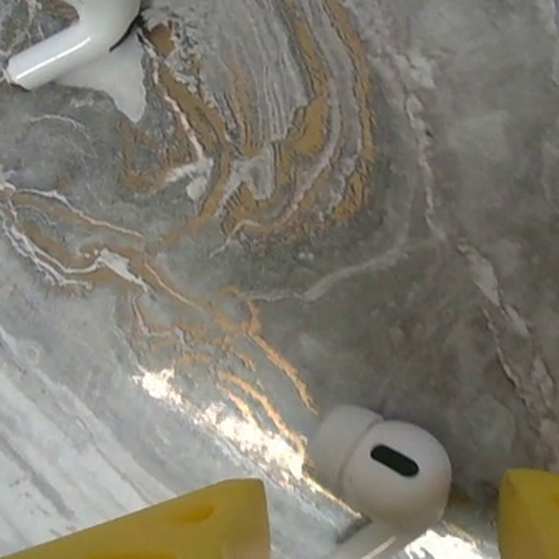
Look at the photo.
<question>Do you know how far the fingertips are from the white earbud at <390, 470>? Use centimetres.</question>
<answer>0.5</answer>
